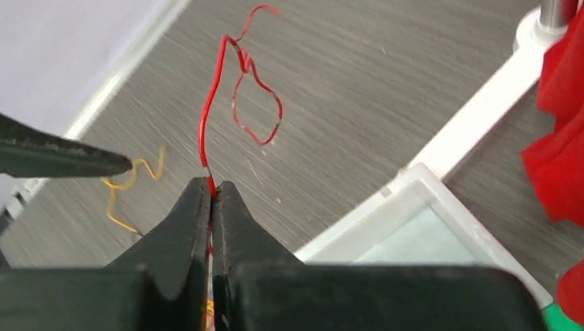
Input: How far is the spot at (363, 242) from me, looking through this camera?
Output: 0.421 m
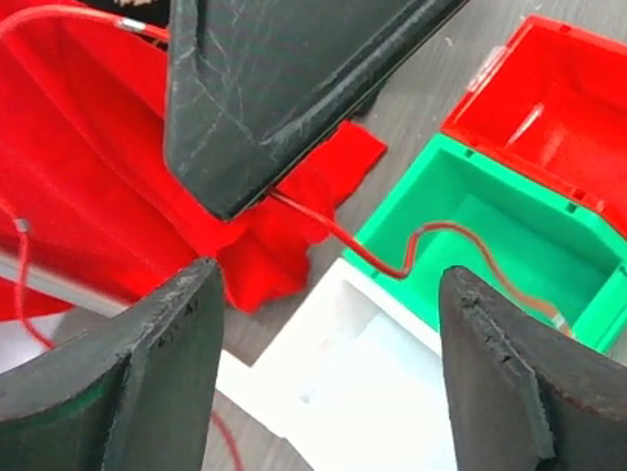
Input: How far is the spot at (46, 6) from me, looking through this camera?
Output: 0.303 m
